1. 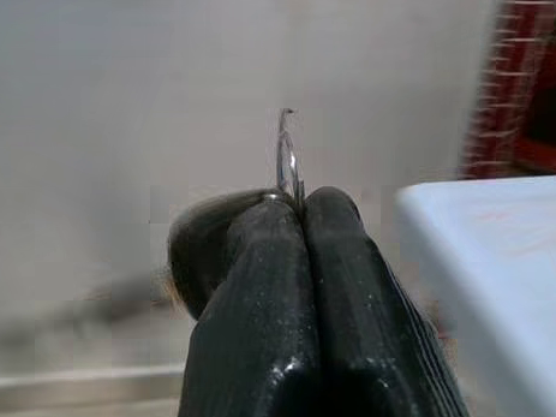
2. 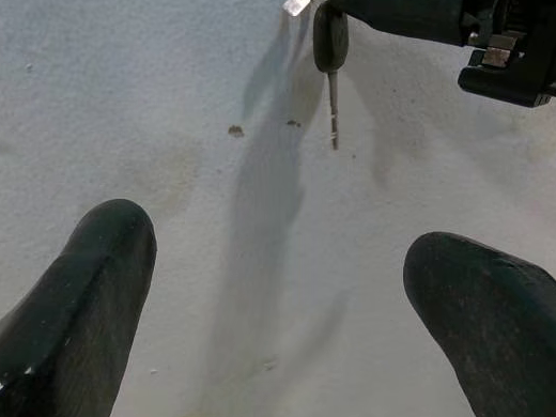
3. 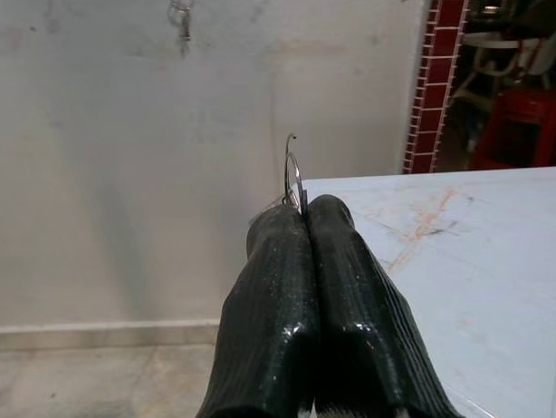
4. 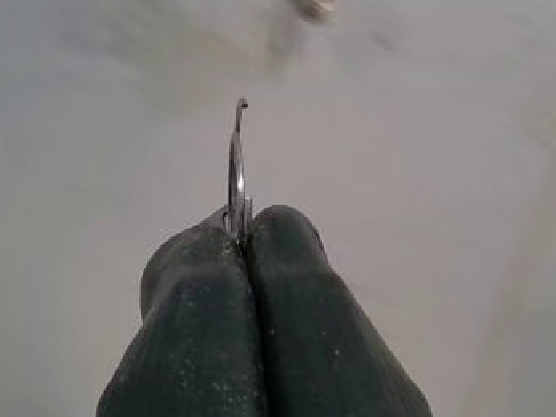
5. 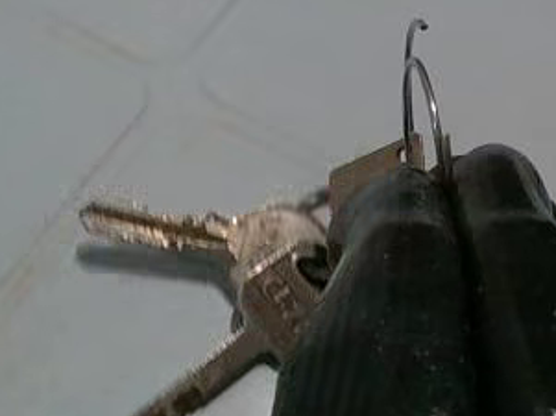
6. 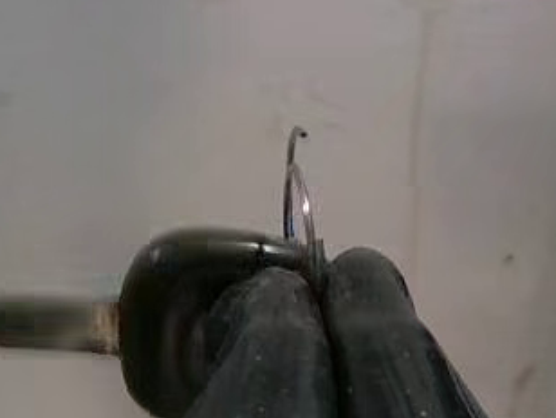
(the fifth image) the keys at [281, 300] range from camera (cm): 12.3
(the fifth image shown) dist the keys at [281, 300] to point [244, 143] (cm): 4.6
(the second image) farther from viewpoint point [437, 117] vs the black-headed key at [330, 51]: point [437, 117]
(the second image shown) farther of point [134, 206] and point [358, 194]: point [358, 194]
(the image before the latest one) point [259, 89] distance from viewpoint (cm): 16.8
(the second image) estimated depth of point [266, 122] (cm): 25.1
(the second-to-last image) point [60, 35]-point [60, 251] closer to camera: point [60, 251]
